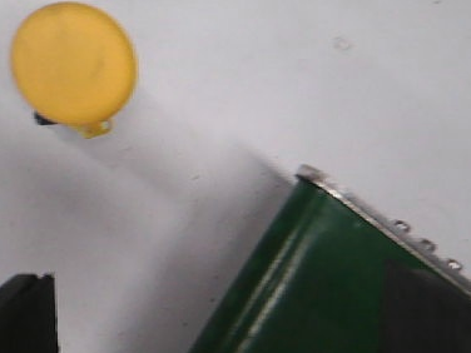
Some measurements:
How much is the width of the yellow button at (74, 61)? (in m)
0.038 meters

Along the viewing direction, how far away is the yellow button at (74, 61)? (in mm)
189 millimeters

